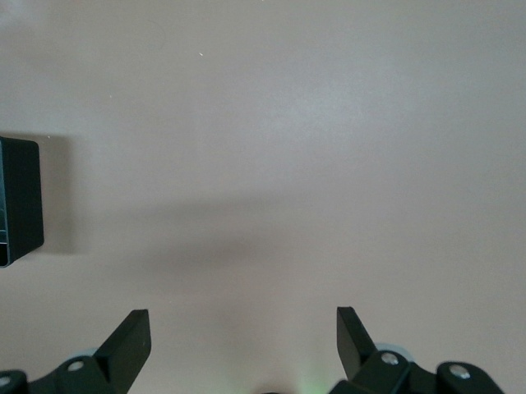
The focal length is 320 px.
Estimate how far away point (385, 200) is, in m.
0.634
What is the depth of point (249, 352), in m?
0.700
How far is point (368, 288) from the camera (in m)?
0.665
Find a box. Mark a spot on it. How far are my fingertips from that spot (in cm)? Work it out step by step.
Where the fingertips would meet: at (244, 313), depth ~ 16.4 cm
Box: at (17, 201), depth ~ 58.1 cm
Ahead = object depth - fingertip depth = 58.1 - 16.4 = 41.7 cm
Right of the fingertips ~ -44.6 cm
Down from the fingertips ~ -5.4 cm
Total distance = sqrt(ahead**2 + right**2 + down**2) = sqrt(41.7**2 + (-44.6)**2 + (-5.4)**2) = 61.3 cm
